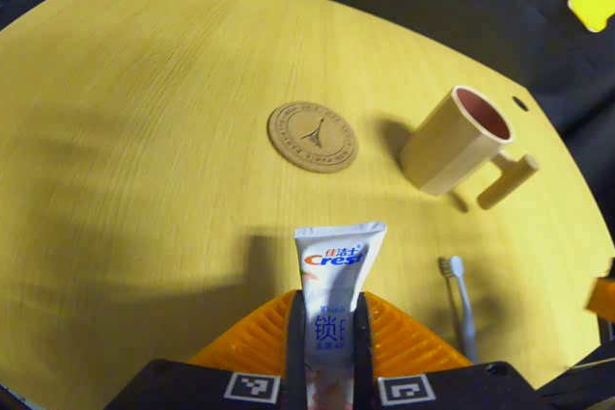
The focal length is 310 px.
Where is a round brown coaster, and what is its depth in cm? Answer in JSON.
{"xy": [314, 136], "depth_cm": 29.1}
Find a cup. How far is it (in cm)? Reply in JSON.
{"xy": [460, 143], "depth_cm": 25.2}
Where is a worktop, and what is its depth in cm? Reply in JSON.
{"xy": [102, 145], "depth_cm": 18.9}
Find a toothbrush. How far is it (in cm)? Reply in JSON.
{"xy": [465, 316], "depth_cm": 21.7}
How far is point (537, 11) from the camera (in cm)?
49.6
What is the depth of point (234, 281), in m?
0.18
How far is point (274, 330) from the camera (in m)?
0.10
